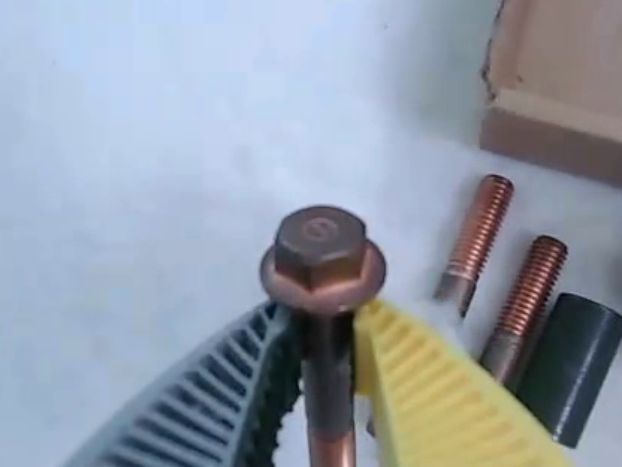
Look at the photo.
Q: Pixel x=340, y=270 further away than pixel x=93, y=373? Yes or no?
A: No
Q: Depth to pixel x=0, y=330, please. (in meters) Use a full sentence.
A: The z-distance from the camera to pixel x=0, y=330 is 0.199 metres.
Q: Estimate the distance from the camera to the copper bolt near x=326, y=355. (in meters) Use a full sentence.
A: The camera depth at the copper bolt near x=326, y=355 is 0.119 metres.
